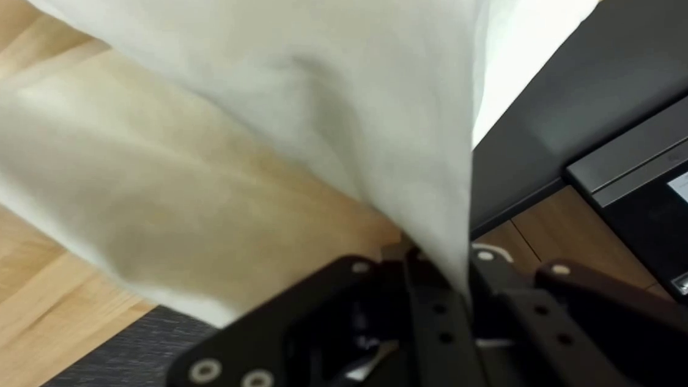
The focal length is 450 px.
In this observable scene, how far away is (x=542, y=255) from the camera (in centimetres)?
206.6

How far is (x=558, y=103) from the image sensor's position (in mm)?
1778

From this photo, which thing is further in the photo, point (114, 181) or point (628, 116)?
point (628, 116)

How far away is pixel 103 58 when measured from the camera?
19.9 centimetres

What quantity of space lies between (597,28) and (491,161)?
2.053 feet

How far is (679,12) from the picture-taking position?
163.2cm

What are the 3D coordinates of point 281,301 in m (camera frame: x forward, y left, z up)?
(0.104, 0.014, -0.025)

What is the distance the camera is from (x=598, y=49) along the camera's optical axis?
1627 mm

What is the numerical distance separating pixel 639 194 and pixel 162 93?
87.11 inches

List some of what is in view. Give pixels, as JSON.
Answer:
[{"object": "pale fabric", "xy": [338, 92]}]

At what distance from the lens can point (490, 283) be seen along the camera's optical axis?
4.47 inches

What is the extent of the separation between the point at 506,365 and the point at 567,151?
221.7cm

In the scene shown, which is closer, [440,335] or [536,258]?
[440,335]

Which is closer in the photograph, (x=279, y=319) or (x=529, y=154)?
(x=279, y=319)

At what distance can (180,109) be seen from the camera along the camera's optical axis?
0.653ft

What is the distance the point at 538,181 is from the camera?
2161 mm

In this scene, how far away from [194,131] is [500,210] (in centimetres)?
220.5

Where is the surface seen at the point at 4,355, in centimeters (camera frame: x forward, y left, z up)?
(35.7, 26.6, -12.7)
